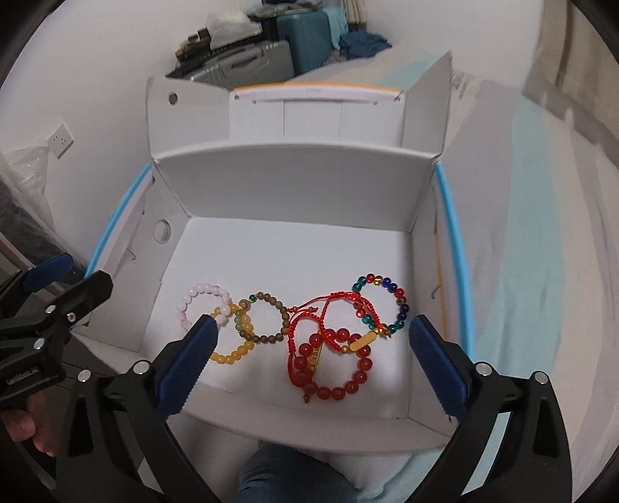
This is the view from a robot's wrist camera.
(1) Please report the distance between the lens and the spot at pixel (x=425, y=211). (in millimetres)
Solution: 224
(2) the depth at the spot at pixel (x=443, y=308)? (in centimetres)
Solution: 15.4
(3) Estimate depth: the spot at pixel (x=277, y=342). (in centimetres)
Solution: 23.2
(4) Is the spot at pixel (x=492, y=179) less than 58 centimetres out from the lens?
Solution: yep
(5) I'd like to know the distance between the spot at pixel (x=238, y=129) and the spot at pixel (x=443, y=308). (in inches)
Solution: 18.4
